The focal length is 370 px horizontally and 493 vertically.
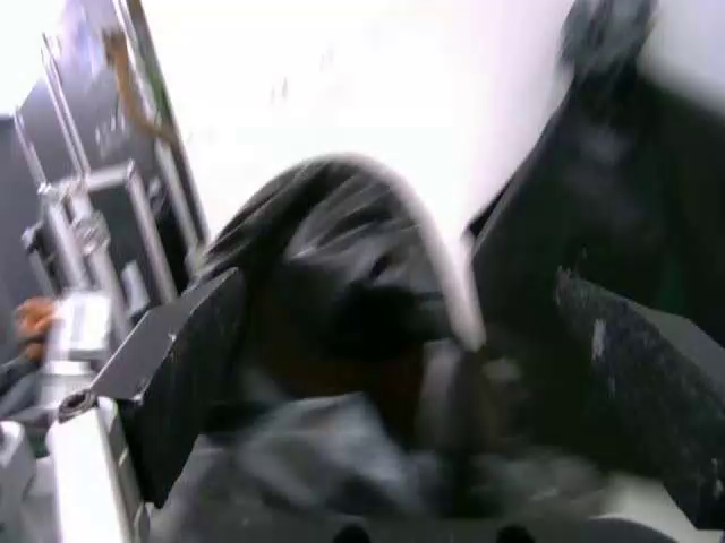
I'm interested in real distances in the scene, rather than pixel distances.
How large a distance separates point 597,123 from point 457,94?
0.511 feet

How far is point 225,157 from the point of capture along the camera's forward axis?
733mm

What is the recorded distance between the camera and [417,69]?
18.33 inches

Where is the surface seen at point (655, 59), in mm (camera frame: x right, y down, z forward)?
(262, -140, 318)

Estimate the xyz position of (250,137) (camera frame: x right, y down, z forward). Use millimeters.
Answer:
(-194, -186, 674)

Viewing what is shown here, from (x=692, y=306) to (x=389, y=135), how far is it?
36.4cm

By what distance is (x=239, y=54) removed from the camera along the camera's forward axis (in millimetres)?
628

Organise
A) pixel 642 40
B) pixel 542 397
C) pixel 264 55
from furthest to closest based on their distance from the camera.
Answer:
pixel 264 55, pixel 542 397, pixel 642 40

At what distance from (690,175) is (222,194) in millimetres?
737

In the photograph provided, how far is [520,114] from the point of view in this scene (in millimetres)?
414

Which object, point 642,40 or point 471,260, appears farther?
point 471,260

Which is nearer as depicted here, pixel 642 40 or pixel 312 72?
pixel 642 40

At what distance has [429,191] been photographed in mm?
506

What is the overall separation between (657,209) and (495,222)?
149 millimetres

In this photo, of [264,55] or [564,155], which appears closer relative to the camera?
[564,155]

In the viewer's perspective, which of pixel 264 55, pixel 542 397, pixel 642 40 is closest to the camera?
pixel 642 40

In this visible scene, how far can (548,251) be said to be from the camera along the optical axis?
40.5 cm

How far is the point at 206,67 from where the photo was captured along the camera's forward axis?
0.682m

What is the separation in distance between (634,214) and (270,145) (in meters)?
0.534

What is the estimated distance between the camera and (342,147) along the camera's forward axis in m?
0.566

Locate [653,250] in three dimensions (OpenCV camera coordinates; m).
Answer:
(0.286, -0.016, 0.351)

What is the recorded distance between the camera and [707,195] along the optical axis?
0.314m

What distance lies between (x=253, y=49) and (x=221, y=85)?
0.346 ft
